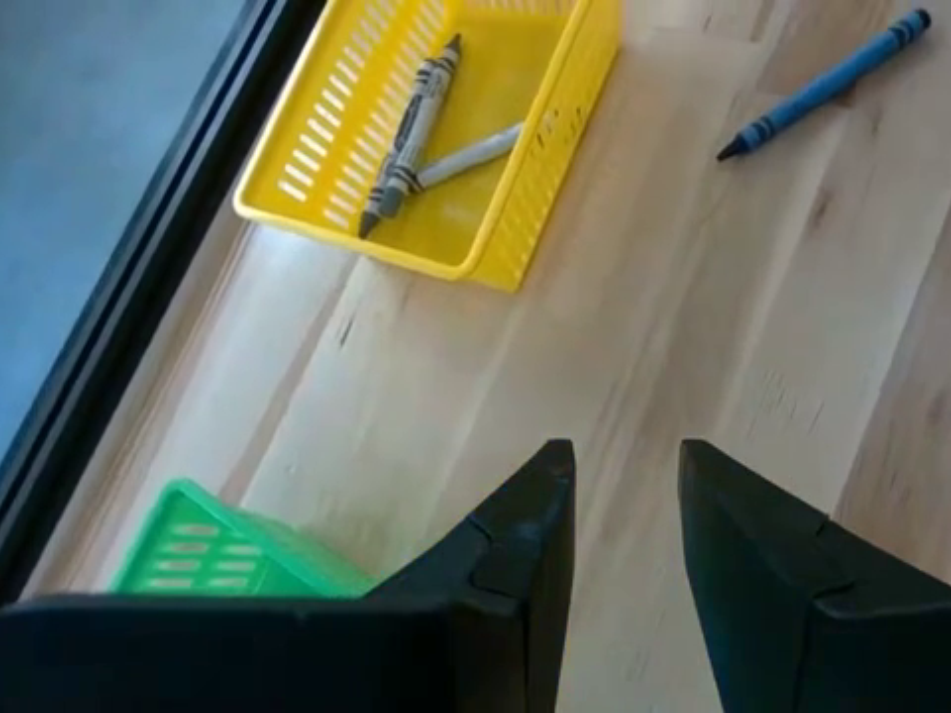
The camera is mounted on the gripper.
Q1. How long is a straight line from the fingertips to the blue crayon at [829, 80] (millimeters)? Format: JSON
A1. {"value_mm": 201}

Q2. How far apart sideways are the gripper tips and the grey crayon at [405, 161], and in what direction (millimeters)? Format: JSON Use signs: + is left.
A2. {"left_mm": 85}

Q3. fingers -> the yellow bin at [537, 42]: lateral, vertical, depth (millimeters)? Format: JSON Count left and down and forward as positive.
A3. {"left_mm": 28, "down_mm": -93, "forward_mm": 225}

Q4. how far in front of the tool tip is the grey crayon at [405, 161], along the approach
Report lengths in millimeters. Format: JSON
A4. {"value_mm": 195}

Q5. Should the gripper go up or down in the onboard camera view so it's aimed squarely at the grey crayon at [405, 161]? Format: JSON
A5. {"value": "up"}

